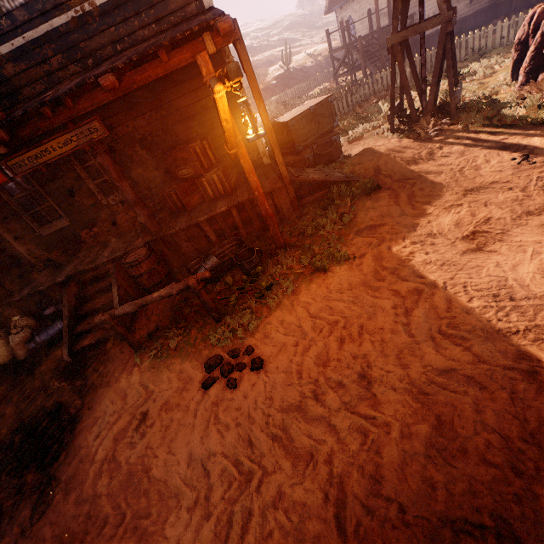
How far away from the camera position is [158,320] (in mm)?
5324

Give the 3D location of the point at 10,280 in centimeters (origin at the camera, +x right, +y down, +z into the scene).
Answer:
(-724, 25, 754)

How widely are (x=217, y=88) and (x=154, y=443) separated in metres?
4.21

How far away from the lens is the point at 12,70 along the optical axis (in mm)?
5578

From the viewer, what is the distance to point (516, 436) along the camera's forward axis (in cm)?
217

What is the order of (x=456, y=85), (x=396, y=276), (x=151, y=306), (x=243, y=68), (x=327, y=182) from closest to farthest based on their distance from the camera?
(x=396, y=276)
(x=243, y=68)
(x=151, y=306)
(x=327, y=182)
(x=456, y=85)

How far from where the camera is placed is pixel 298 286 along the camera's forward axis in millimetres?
4566

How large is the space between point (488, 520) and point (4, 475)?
5.58 meters

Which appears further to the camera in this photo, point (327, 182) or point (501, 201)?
point (327, 182)

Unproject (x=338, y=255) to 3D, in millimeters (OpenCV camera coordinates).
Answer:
(1129, -280, 4602)

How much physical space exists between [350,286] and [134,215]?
574cm

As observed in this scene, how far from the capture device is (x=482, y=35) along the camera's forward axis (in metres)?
12.1

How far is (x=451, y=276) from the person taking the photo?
141 inches

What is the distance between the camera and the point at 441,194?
5.14 m

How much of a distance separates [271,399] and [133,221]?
6.04 metres

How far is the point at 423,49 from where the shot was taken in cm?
741

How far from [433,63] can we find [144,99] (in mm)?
14038

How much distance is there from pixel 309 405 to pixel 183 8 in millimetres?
7532

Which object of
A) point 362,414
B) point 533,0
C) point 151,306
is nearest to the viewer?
point 362,414

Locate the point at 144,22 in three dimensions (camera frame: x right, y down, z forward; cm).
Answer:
(-257, -504, 549)

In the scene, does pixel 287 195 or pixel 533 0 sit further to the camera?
pixel 533 0

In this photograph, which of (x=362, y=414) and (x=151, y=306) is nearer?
(x=362, y=414)

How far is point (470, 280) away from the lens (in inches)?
136
